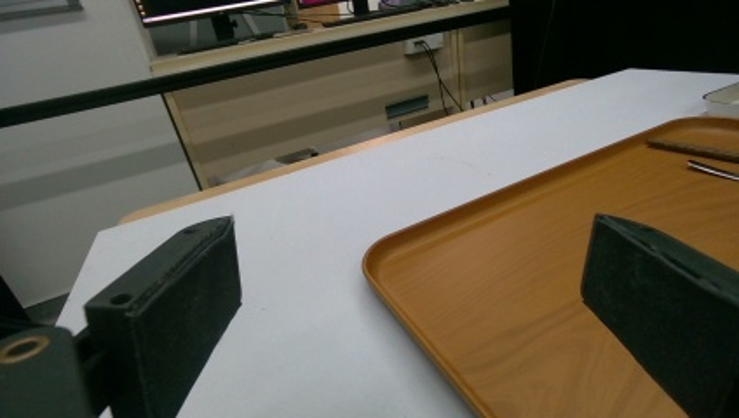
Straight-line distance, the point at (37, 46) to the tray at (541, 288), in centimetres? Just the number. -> 141.3
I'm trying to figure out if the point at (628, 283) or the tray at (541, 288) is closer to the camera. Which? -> point at (628, 283)
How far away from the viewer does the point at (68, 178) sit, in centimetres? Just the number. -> 116.8
